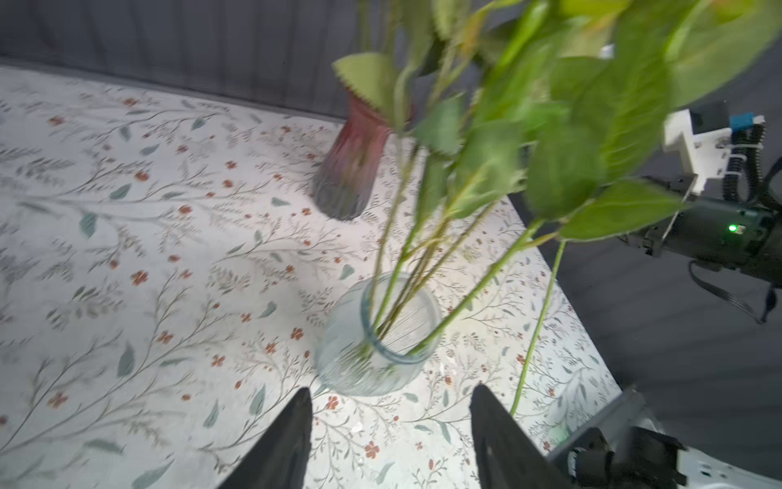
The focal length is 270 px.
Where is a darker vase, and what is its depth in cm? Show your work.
Position in the image: (353, 165)
Edge pixels: (330, 149), (378, 166)
Size in pixels = √((378 − 330)² + (166 − 149)²) = 51 px
True size ≈ 7.9 cm
Depth = focal length × true size / size in pixels = 270 × 7.9 / 51 = 41.8 cm
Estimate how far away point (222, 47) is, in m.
0.492
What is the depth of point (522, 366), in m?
0.520
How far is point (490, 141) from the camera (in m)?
0.113
